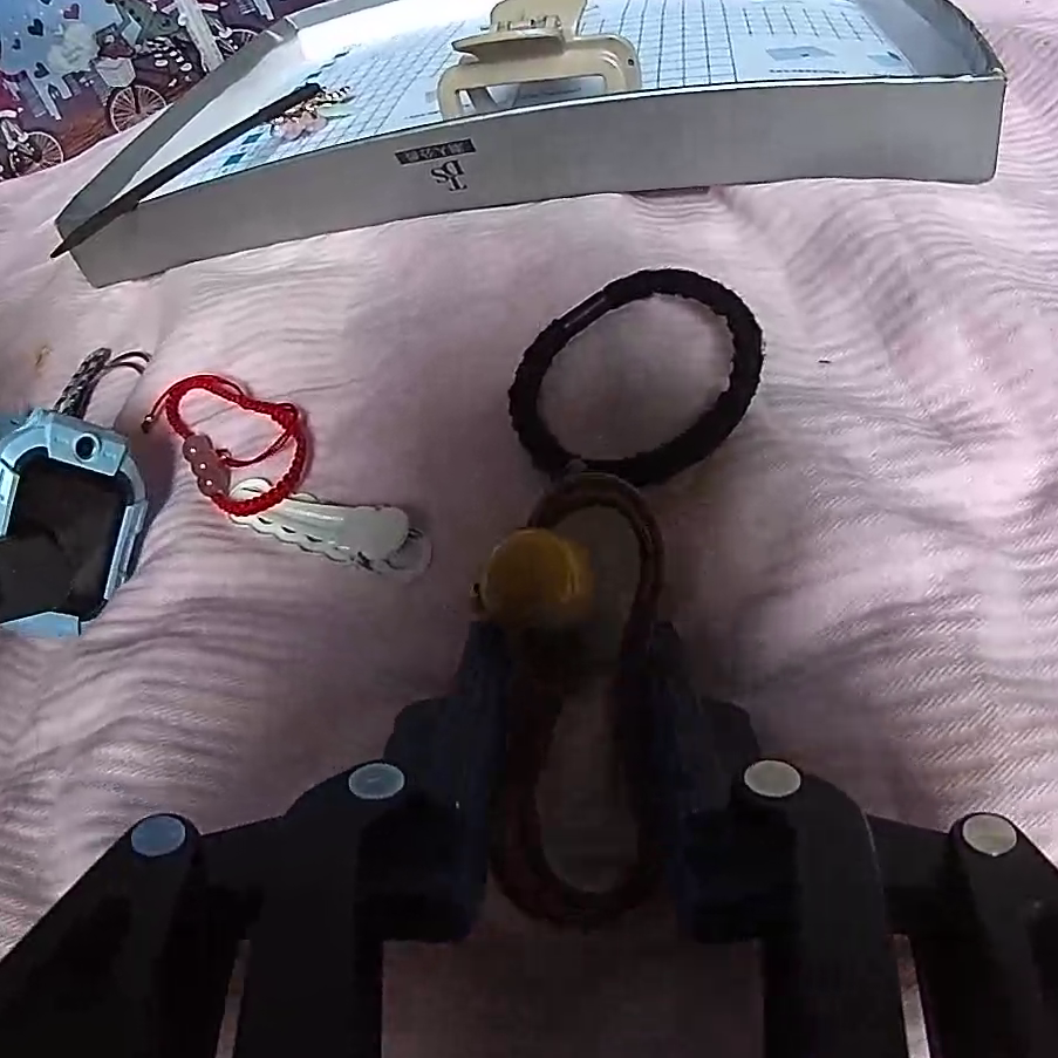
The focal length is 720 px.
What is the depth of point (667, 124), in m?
0.177
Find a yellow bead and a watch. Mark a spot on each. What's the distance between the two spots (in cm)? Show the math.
Yellow bead: pixel (540, 580), depth ~ 11.1 cm
Watch: pixel (56, 466), depth ~ 14.1 cm
Difference in the image plane ~ 12.0 cm
Depth difference = 14.1 - 11.1 = 3.0 cm
Straight-line distance = sqrt(difference in the image plane**2 + depth difference**2) = sqrt(12.0**2 + 3.0**2) = 12.4 cm
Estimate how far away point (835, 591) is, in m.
0.114
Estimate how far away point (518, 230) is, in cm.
20.0
